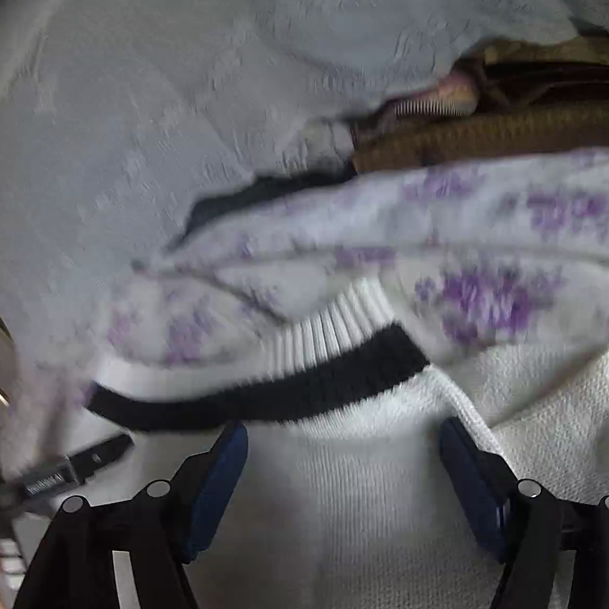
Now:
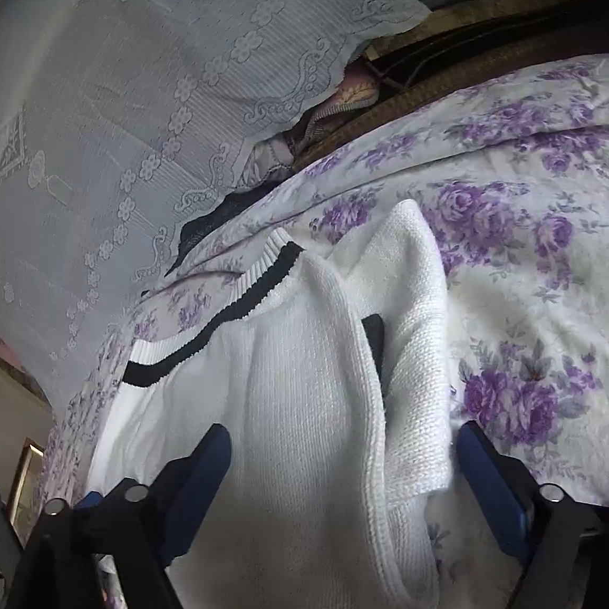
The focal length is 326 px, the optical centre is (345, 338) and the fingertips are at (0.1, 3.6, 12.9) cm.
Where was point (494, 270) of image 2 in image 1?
out of view
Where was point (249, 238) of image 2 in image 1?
[290, 256]
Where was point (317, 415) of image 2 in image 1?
out of view
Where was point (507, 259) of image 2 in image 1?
out of view
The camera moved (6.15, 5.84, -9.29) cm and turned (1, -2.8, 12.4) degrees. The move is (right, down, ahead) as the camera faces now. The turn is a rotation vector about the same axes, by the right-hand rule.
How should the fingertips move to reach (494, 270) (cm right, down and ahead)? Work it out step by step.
Match in image 1: out of view, so can't triangulate
Estimated depth ≈ 12.7 cm
Right of the camera ≈ 6.4 cm
Down from the camera ≈ -2.9 cm
Offset = (right, down, depth) − fingertips = (6.4, -2.9, 12.7) − (0.1, 3.6, 12.9) = (6.3, -6.5, -0.2) cm
Between the fingers? no
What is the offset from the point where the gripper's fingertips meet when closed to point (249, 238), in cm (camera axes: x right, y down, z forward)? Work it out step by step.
Match in image 1: (290, 256)
Lens distortion: too large to triangulate
Estimated depth ≈ 30.4 cm
Right of the camera ≈ -9.5 cm
Down from the camera ≈ -10.0 cm
Offset = (right, down, depth) − fingertips = (-9.5, -10.0, 30.4) − (0.1, 3.6, 12.9) = (-9.6, -13.6, 17.5) cm
Between the fingers? no
